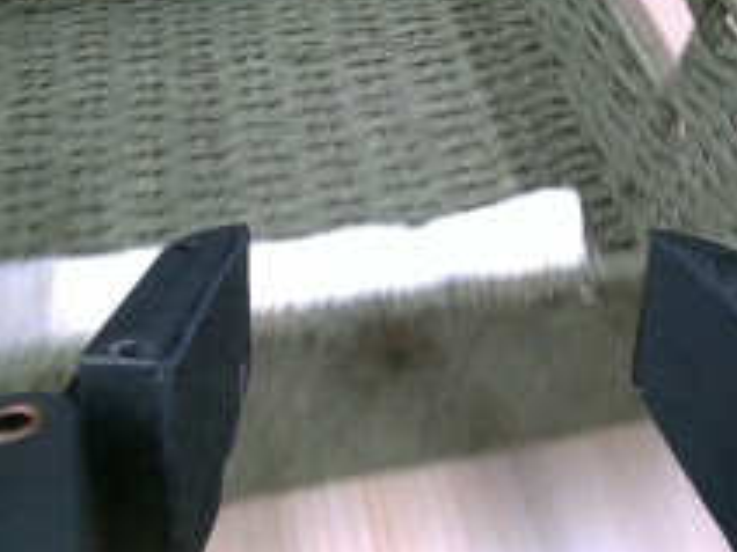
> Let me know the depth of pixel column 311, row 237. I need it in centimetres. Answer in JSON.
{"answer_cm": 30.0}
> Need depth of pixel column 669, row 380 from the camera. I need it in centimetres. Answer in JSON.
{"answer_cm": 9.4}
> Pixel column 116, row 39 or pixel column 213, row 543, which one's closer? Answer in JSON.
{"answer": "pixel column 213, row 543"}
